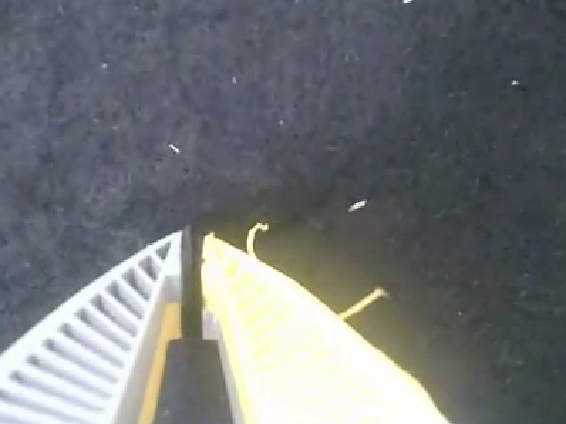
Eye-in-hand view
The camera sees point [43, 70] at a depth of 0.132m.
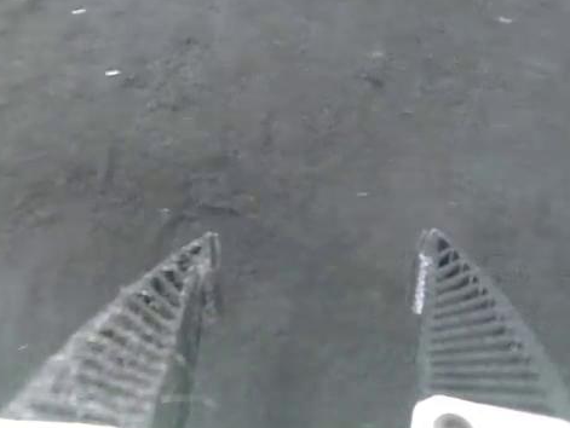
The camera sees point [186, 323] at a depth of 0.106m.
